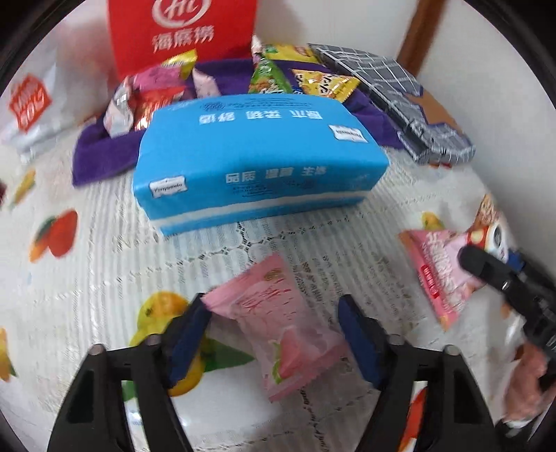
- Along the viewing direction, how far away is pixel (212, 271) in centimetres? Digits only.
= 12.8
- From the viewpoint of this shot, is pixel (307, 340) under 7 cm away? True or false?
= False
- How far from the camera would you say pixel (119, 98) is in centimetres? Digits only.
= 13.9
